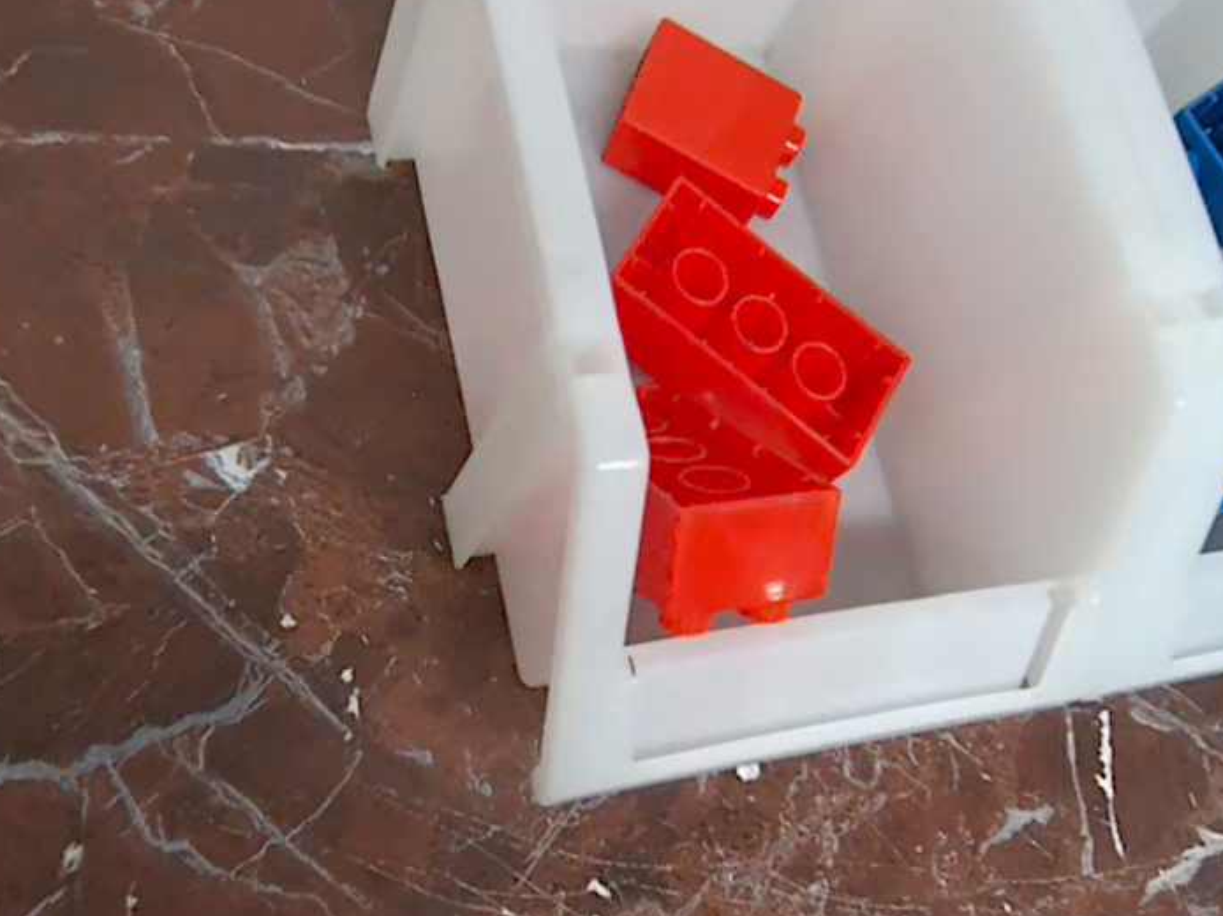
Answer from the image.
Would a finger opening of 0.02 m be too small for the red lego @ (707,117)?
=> Yes
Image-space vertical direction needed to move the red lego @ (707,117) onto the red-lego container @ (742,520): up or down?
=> Down
